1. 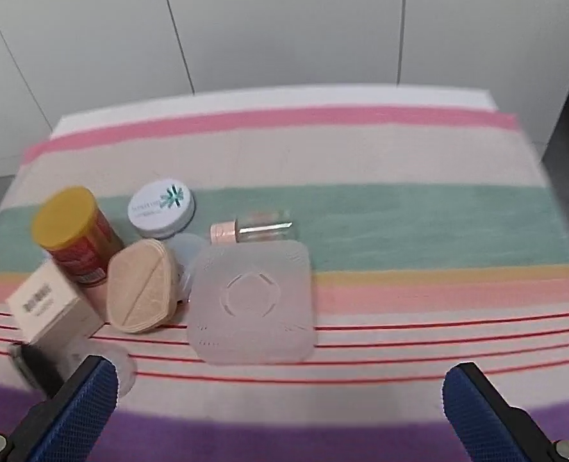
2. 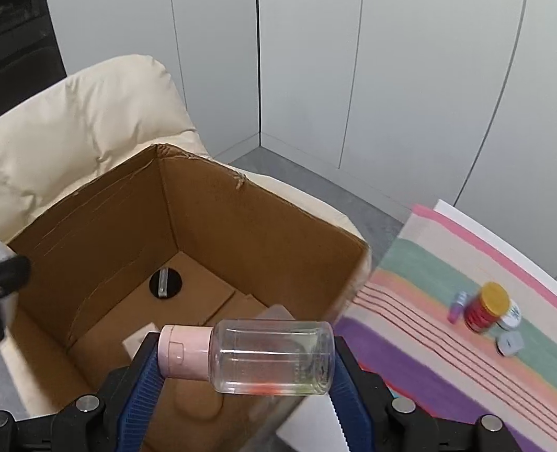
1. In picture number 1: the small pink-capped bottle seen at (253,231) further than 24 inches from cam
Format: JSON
{"answer": false}
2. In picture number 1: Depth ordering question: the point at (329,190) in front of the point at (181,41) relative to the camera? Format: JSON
{"answer": true}
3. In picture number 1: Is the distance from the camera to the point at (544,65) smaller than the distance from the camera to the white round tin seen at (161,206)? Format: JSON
{"answer": false}
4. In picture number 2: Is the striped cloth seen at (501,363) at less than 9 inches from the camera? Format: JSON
{"answer": false}
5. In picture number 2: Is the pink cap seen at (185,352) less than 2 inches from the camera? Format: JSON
{"answer": false}
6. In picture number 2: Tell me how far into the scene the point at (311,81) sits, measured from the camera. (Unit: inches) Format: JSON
{"answer_in": 43.1}
